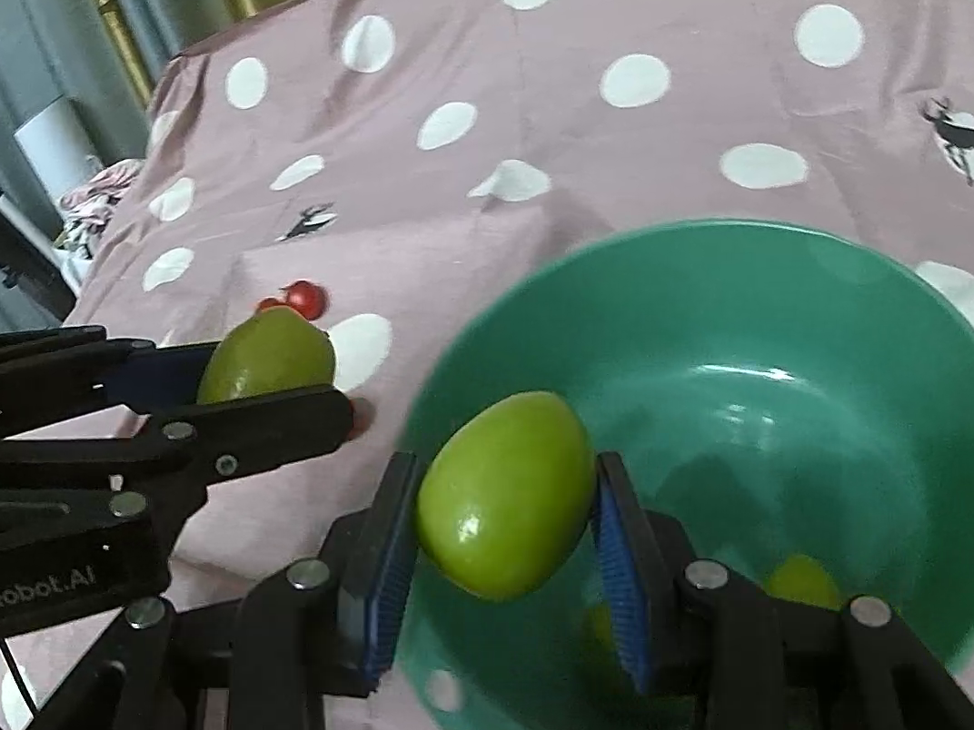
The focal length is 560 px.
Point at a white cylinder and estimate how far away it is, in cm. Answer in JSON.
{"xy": [56, 147], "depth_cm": 90.1}
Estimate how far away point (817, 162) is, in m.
0.36
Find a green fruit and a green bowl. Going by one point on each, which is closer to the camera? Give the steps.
Green fruit: pixel (506, 491), depth ≈ 9.4 cm
Green bowl: pixel (783, 389), depth ≈ 22.8 cm
Depths: 9.4 < 22.8
Closer to the camera: green fruit
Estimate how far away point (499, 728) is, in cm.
10.7
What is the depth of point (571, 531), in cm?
9.7
